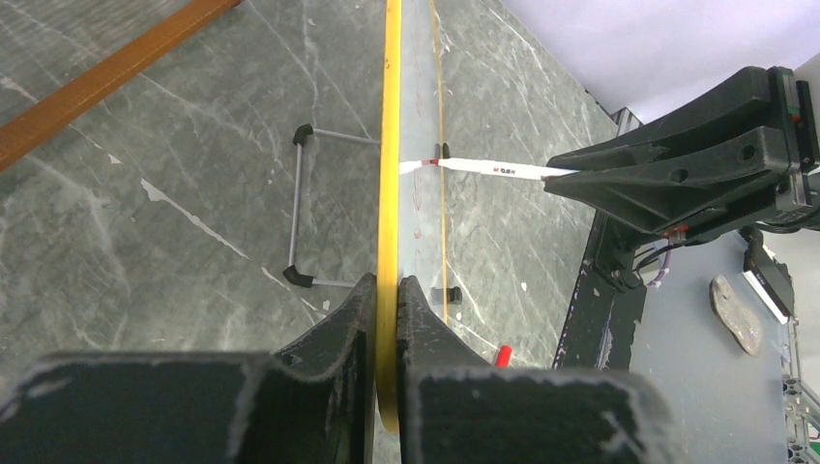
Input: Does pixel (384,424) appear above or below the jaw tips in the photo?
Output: Pixel (384,424) appears below the jaw tips in the photo.
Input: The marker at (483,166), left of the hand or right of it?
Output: The marker at (483,166)? right.
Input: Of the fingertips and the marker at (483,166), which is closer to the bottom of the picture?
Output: The fingertips are nearer the bottom of the picture than the marker at (483,166).
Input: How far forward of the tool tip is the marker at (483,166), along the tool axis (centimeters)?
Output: Roughly 13.7 cm ahead of the tips.
